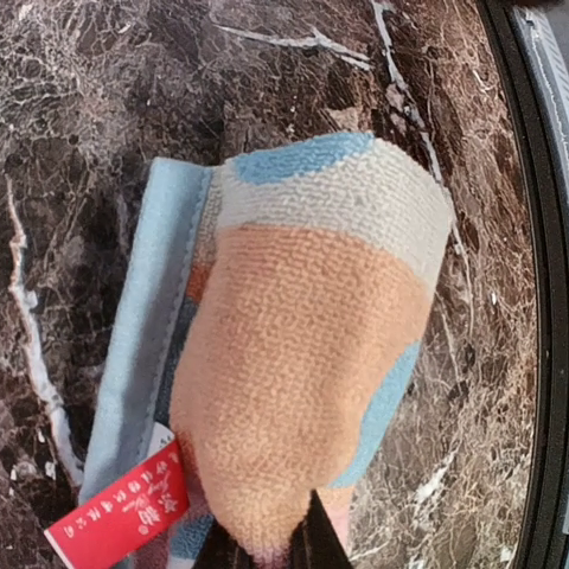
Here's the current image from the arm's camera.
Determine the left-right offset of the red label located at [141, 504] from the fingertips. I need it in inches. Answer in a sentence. Seen from the wrist camera, the red label located at [141, 504] is offset from the fingertips by 1.1 in to the left.
